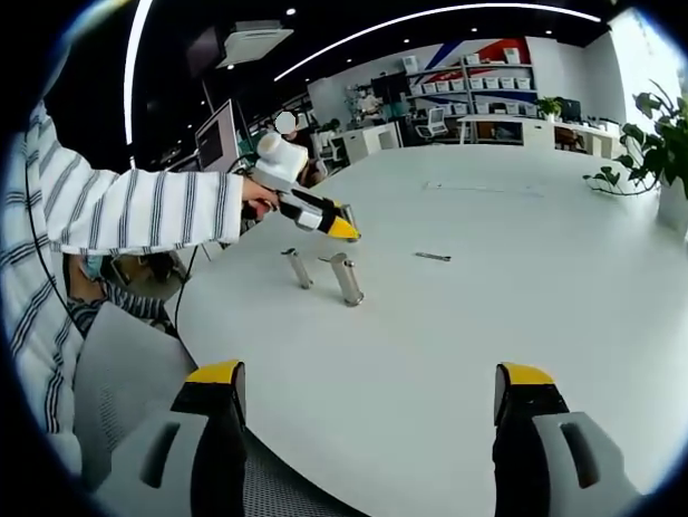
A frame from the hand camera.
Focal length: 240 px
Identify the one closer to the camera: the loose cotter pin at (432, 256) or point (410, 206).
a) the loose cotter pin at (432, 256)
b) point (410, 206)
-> a) the loose cotter pin at (432, 256)
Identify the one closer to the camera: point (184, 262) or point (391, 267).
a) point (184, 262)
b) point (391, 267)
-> b) point (391, 267)
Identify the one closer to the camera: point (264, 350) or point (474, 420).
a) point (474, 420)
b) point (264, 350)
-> a) point (474, 420)
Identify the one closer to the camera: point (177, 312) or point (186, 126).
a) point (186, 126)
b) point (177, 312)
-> b) point (177, 312)
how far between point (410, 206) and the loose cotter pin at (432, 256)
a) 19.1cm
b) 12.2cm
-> a) 19.1cm
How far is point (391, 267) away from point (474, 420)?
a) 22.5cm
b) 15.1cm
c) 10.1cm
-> a) 22.5cm
